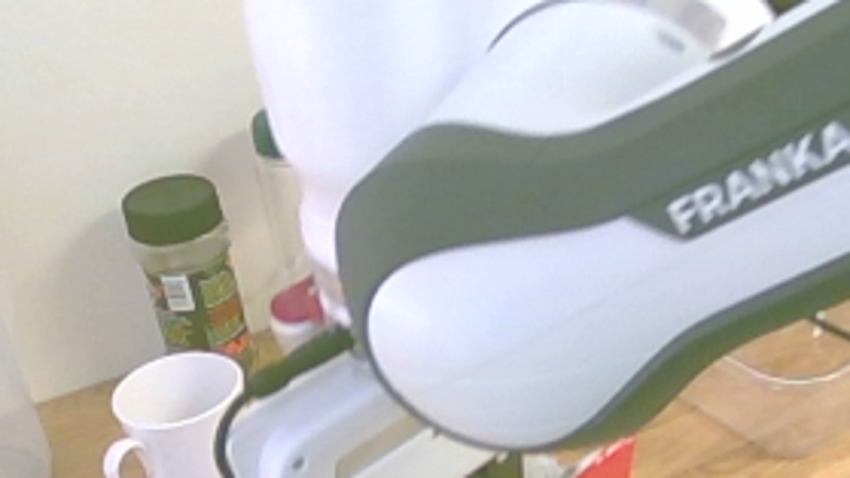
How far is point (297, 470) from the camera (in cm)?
45.1
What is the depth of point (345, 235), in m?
0.322
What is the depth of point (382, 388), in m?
0.461
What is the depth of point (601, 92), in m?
0.312
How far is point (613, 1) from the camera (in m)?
0.345
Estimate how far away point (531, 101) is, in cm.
30.7
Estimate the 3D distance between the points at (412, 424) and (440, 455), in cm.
2.3
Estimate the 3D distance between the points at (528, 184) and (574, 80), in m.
0.051
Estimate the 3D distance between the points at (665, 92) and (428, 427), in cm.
24.1
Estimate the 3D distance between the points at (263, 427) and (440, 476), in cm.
8.7
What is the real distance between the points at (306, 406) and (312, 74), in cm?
13.0
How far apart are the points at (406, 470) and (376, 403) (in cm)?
4.2
